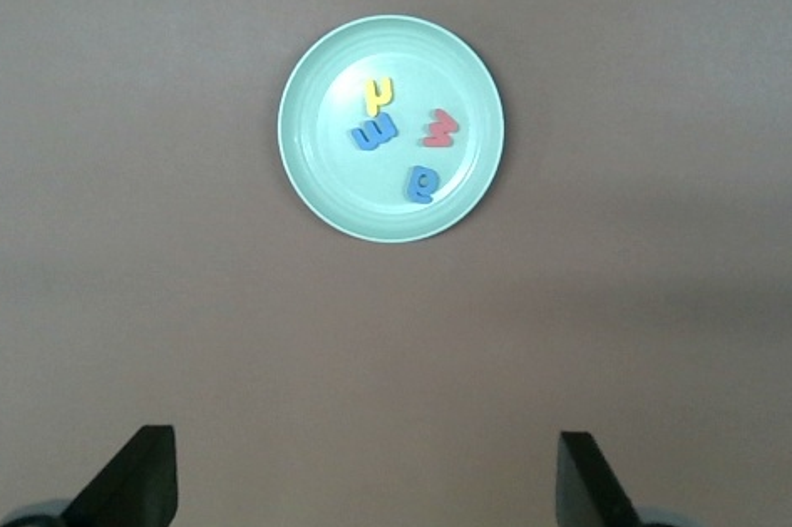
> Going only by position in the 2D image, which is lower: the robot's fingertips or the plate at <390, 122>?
The robot's fingertips are lower in the 2D image.
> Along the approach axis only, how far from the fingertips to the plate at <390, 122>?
I'd say 0.436 metres.
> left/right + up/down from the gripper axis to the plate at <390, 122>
Move the gripper 0.007 metres to the left and 0.111 metres up.
